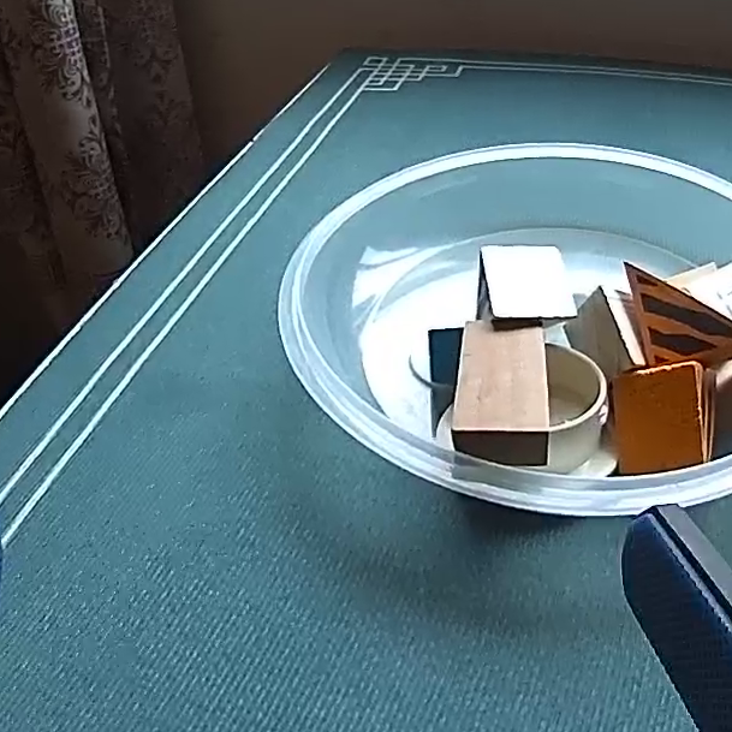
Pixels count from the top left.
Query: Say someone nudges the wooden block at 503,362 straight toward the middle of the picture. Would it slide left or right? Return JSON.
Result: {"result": "left"}
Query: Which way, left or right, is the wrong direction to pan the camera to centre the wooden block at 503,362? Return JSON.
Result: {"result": "left"}
